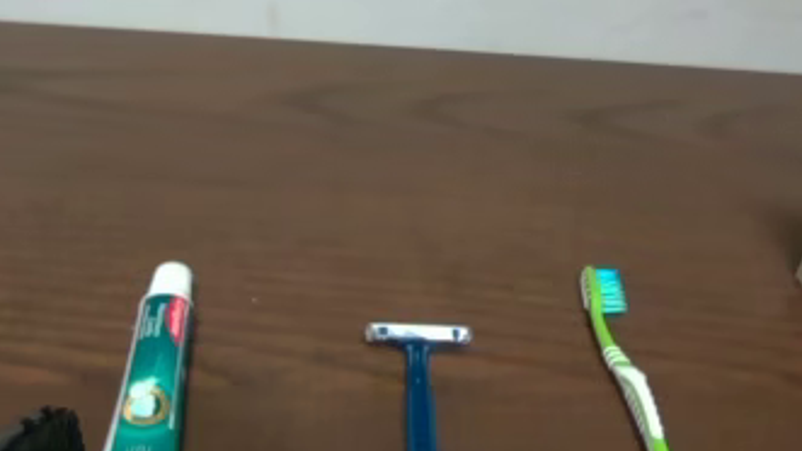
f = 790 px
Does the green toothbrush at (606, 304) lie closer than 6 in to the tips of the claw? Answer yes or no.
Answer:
no
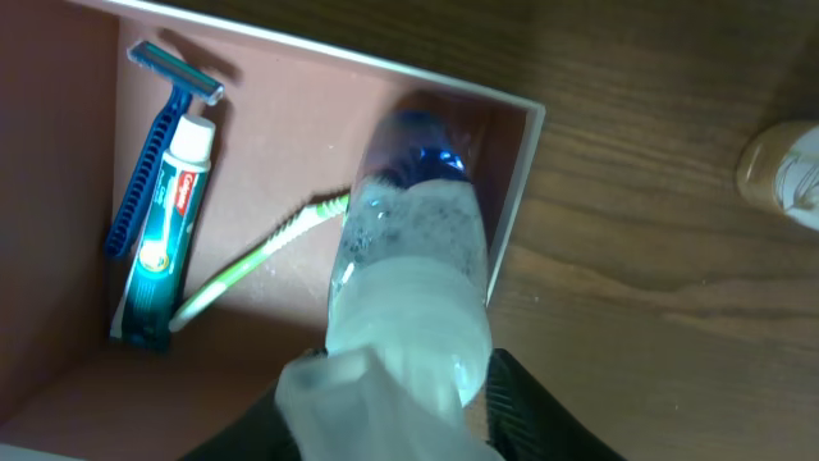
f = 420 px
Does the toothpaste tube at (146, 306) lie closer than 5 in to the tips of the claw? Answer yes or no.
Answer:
no
